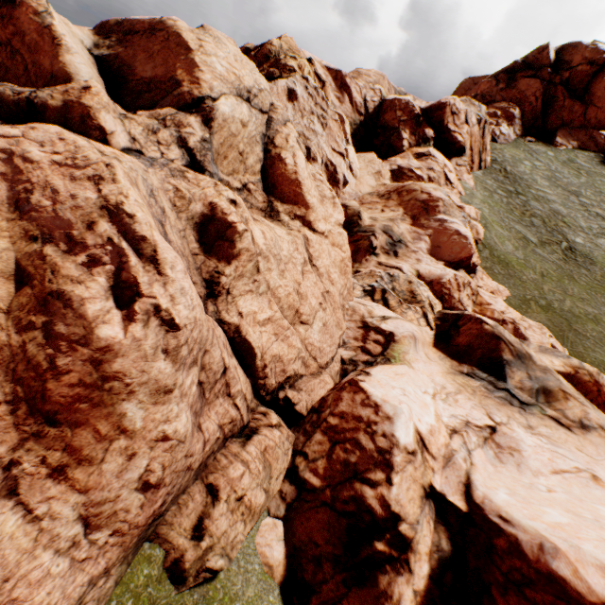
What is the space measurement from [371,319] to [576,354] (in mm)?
13634

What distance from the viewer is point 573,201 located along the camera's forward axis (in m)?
27.6

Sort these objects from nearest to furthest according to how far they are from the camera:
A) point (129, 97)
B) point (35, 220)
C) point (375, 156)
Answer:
point (35, 220)
point (129, 97)
point (375, 156)

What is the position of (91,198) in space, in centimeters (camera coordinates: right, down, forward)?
(-283, -140, 405)

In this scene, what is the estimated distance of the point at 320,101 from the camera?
1414cm

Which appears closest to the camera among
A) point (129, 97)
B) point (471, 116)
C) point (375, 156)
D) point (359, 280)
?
point (129, 97)

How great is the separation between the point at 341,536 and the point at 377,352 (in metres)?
4.91

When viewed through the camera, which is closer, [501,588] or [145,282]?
[145,282]

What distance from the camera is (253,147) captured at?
27.5 feet

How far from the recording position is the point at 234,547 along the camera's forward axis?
4.98m

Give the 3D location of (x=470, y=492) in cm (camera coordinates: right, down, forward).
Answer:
(320, 362, 577)

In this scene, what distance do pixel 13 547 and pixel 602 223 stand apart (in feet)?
162

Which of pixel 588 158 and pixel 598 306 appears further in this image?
pixel 588 158

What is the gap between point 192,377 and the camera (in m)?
4.71

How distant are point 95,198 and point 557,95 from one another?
2111 inches

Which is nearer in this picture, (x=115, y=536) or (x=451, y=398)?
(x=115, y=536)

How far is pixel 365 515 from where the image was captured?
5188mm

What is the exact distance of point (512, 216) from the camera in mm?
24172

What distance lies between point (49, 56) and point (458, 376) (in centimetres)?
1307

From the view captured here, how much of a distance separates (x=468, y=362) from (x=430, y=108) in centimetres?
2405

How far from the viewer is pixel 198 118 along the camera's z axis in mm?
6773

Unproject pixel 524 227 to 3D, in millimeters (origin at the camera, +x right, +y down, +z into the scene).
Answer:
(17187, -5827, 23453)

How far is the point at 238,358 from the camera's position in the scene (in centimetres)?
662
